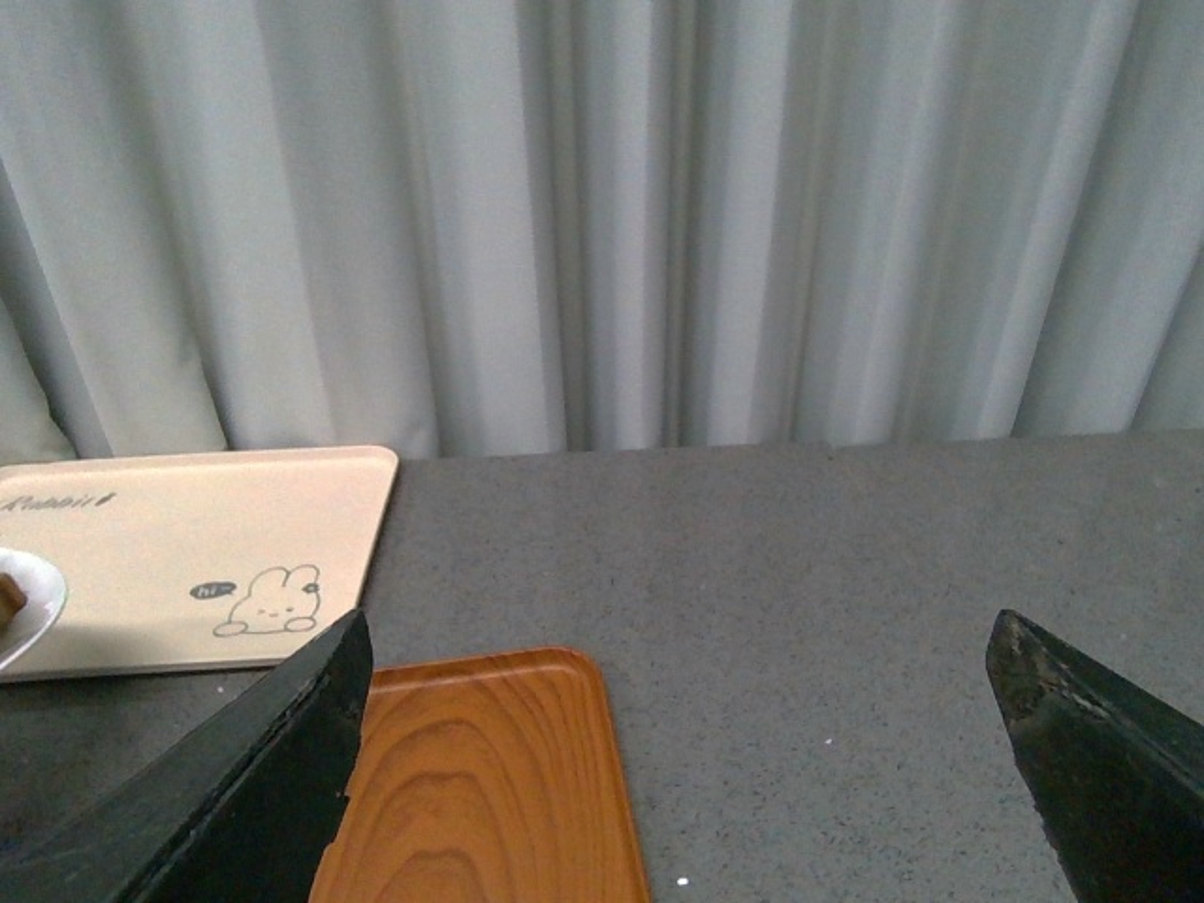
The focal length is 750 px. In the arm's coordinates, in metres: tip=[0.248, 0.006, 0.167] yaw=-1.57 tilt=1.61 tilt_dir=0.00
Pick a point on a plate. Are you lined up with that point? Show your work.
Plate: at (34, 574)
Spot straight below the gripper: below the picture
Offset right in the picture ≈ -0.324 m
Offset up in the picture ≈ 0.251 m
Picture right, in the arm's axes = (cos(yaw), sin(yaw)) = (cos(-1.57), sin(-1.57)) = (0.001, -1.000)
Picture up, in the arm's axes = (-sin(yaw), cos(yaw)) = (1.000, 0.001)
Move = offset right · picture right + offset up · picture up = -0.324 · (0.001, -1.000) + 0.251 · (1.000, 0.001) = (0.251, 0.324) m
Goal = tip + move = (0.248, 0.006) + (0.251, 0.324) = (0.499, 0.330) m
Length of the move = √(0.251² + 0.324²) = 0.410 m
Lined up (within 0.02 m)? 0.410 ≥ 0.02, so no
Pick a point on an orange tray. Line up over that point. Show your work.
Orange tray: at (486, 791)
Spot straight below the gripper: below the picture
Offset right in the picture ≈ -0.078 m
Offset up in the picture ≈ 0.191 m
Picture right, in the arm's axes = (cos(yaw), sin(yaw)) = (cos(-1.57), sin(-1.57)) = (0.001, -1.000)
Picture up, in the arm's axes = (-sin(yaw), cos(yaw)) = (1.000, 0.001)
Move = offset right · picture right + offset up · picture up = -0.078 · (0.001, -1.000) + 0.191 · (1.000, 0.001) = (0.191, 0.078) m
Goal = tip + move = (0.248, 0.006) + (0.191, 0.078) = (0.439, 0.084) m
Length of the move = √(0.191² + 0.078²) = 0.206 m
Lined up already (within 0.02 m)? 0.206 ≥ 0.02, so no
